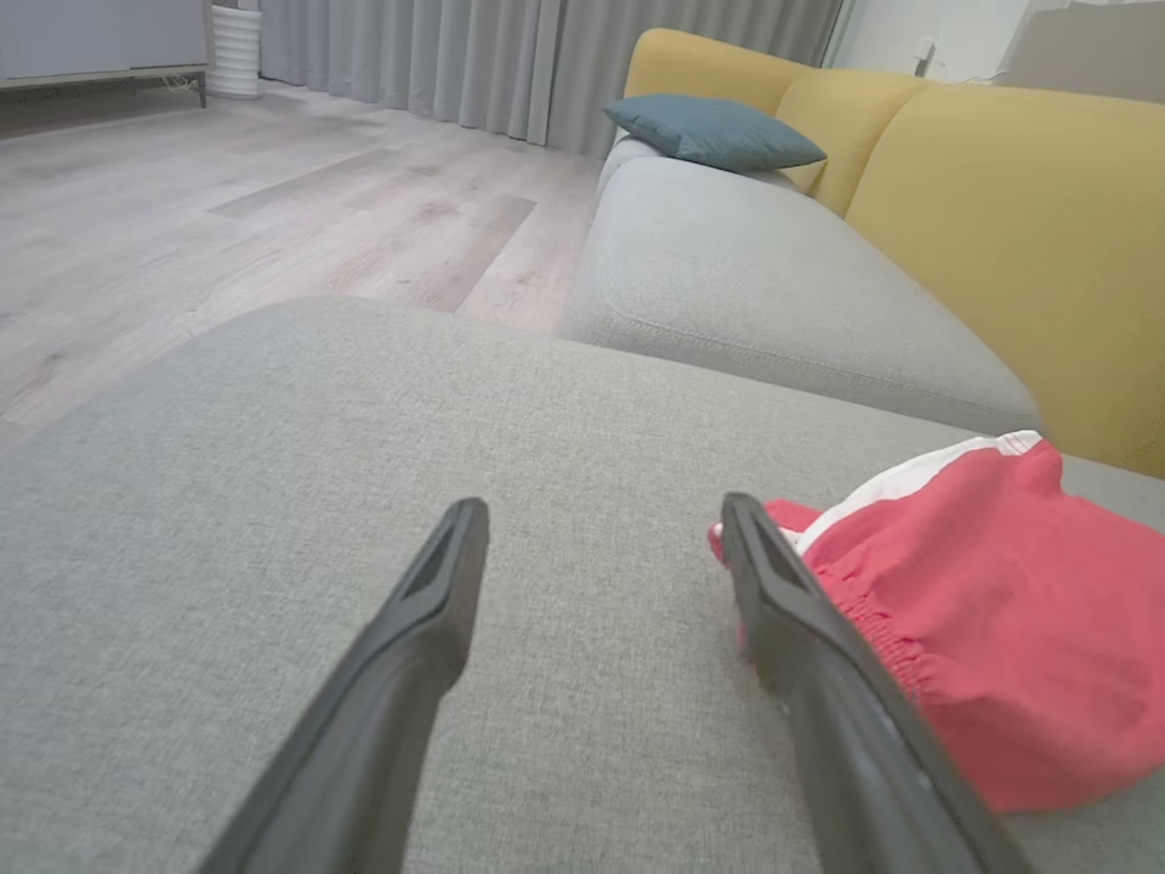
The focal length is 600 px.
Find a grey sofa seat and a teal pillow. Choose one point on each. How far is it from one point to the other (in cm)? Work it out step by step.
Grey sofa seat: at (732, 283), depth ≈ 68.1 cm
Teal pillow: at (722, 135), depth ≈ 152.4 cm
Offset in the image plane ≈ 66.6 cm
Depth offset = 152.4 - 68.1 = 84.3 cm
Straight-line distance = √(offset in the image plane² + depth offset²) = √(66.6² + 84.3²) = 107.4 cm
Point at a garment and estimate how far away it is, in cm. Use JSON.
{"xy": [1018, 599], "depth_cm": 23.5}
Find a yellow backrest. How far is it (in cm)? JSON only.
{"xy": [1137, 238], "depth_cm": 64.0}
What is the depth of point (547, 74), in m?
3.204
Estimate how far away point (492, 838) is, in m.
0.165
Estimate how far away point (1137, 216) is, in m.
0.647
